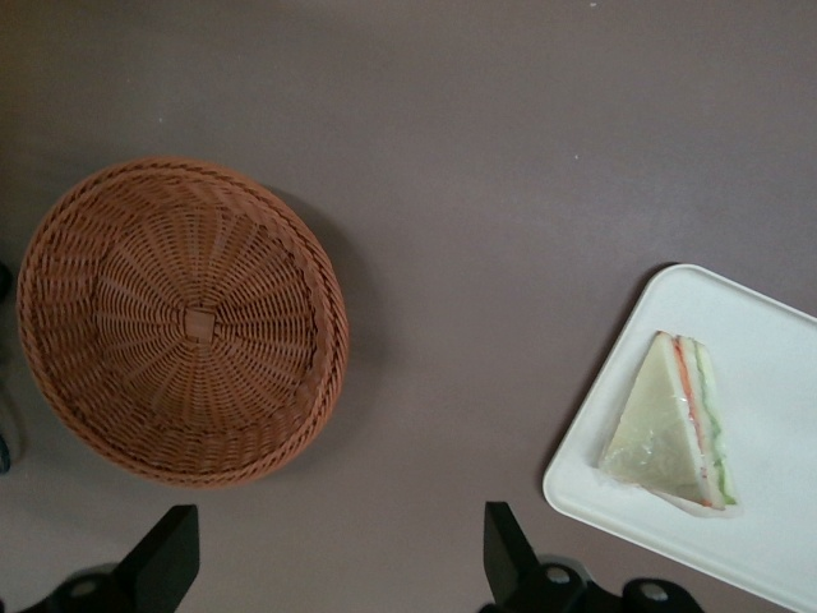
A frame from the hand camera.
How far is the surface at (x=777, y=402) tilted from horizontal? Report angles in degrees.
0

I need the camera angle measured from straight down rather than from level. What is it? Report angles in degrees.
11

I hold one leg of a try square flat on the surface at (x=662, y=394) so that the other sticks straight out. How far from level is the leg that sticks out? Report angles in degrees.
16

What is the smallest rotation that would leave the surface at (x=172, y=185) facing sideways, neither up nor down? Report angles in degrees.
28

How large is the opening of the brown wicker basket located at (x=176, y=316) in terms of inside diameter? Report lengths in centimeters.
27.1

